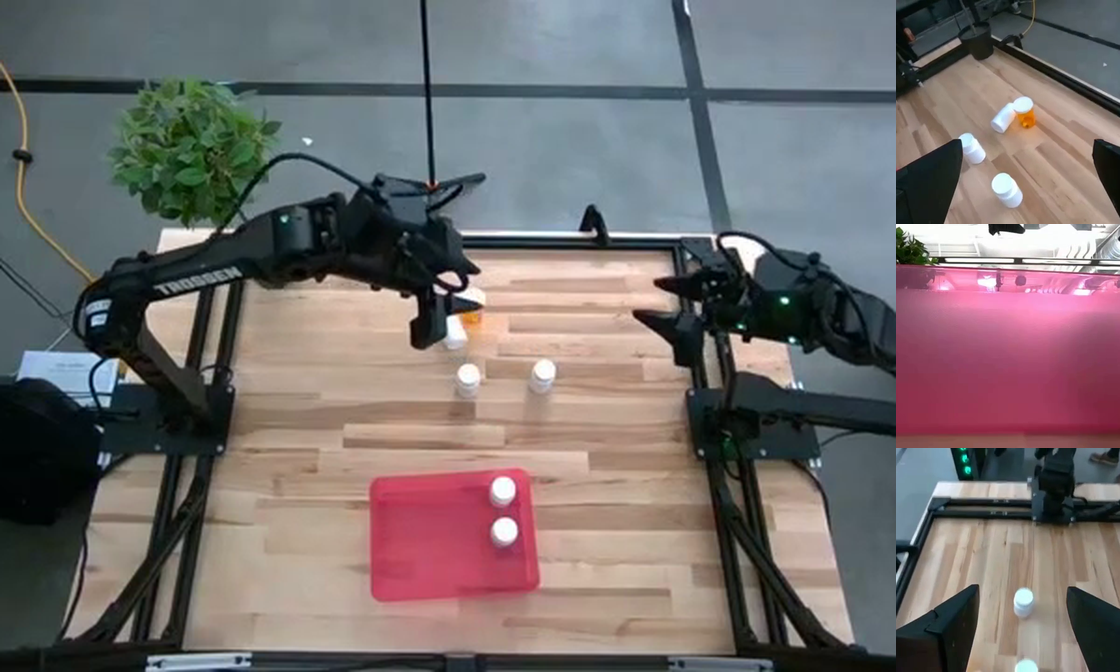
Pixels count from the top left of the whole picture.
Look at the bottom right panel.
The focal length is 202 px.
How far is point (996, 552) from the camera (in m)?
0.543
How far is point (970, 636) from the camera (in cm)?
8.8
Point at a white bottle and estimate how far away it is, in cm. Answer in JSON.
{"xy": [1024, 602], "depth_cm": 38.5}
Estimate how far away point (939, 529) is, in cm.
59.9
